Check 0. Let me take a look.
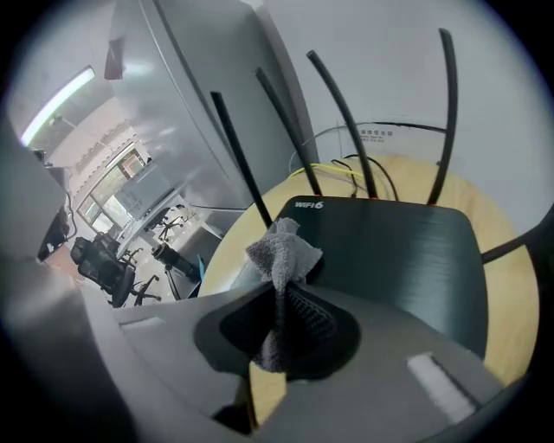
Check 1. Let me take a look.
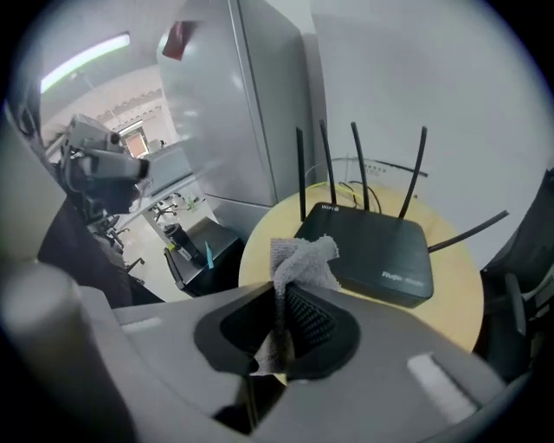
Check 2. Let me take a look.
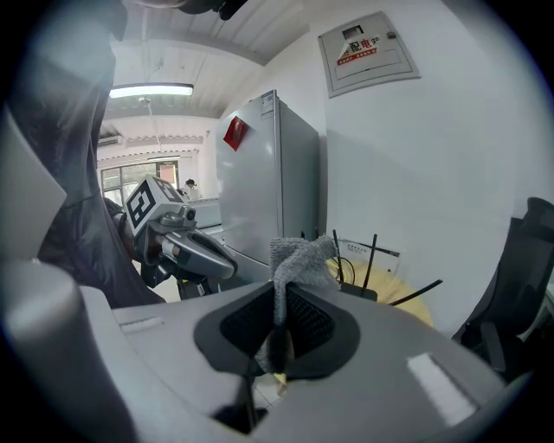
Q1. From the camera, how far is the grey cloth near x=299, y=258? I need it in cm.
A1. Its depth is about 10.7 cm.

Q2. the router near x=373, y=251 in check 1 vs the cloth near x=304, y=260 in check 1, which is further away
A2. My answer is the router.

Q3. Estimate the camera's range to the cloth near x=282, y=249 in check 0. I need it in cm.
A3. Somewhere near 10.8 cm.

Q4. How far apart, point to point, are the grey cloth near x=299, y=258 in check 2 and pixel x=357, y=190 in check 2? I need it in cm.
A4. It comes to 60.6 cm.

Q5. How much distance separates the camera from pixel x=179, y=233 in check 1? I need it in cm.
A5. Close to 50.3 cm.

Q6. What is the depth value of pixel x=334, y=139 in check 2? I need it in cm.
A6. 59.2 cm.

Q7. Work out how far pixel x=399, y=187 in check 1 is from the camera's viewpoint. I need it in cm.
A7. The camera is 36.3 cm from pixel x=399, y=187 in check 1.

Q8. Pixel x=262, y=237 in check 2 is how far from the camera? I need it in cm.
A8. I'd estimate 64.2 cm.

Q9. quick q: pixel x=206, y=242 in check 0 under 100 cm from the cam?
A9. yep

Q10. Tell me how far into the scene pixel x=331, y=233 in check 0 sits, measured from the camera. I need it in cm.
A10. I'd say 13.4 cm.

